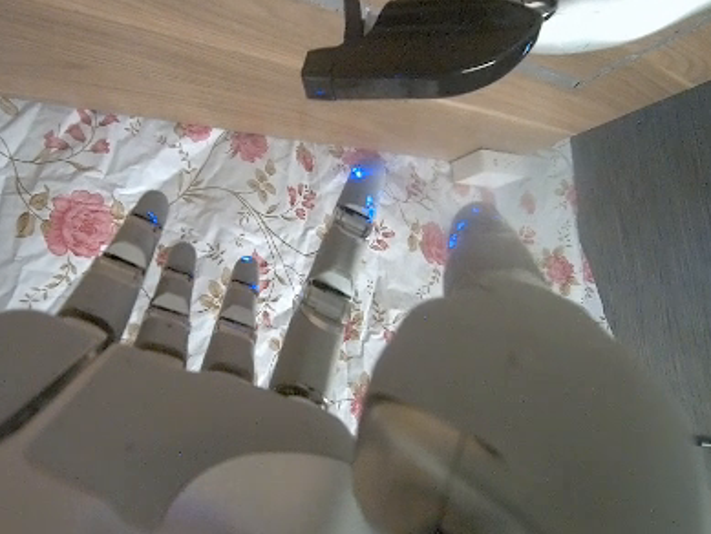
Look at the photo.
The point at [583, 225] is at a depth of 198 cm.
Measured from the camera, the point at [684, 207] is 179 cm away.
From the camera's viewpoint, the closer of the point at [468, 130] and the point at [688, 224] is the point at [468, 130].
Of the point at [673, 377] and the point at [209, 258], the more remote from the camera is the point at [673, 377].
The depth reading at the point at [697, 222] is 177 cm.
